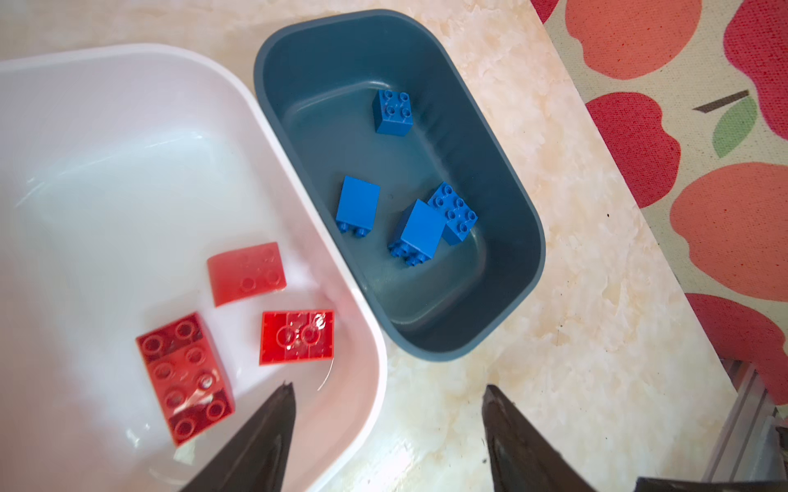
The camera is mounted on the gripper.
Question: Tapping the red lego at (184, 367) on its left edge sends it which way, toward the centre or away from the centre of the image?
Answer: Toward the centre.

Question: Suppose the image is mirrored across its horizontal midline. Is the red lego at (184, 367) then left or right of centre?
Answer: Left.

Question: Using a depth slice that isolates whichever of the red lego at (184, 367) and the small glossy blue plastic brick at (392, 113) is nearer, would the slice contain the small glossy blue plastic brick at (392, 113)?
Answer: No.

